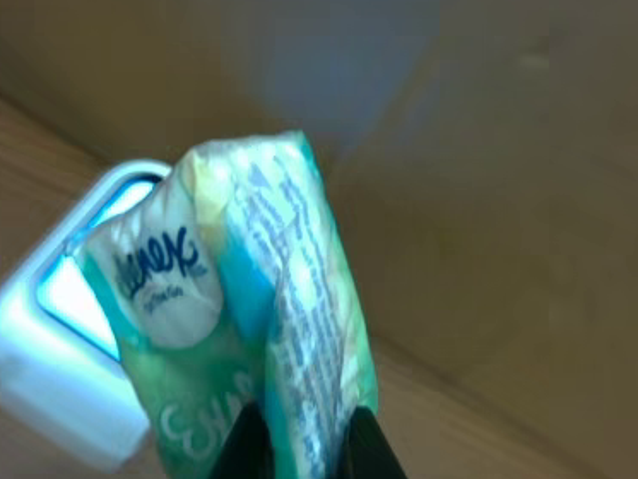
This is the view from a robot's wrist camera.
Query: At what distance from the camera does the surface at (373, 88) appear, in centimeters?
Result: 26 centimeters from the camera.
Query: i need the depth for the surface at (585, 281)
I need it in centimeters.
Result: Its depth is about 28 centimeters.
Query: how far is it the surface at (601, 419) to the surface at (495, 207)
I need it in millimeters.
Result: Somewhere around 173 millimeters.
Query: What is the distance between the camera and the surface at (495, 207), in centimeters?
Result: Around 27 centimeters.
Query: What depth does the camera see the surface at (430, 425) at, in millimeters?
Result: 354 millimeters or so.
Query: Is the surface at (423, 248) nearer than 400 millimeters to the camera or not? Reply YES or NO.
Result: YES
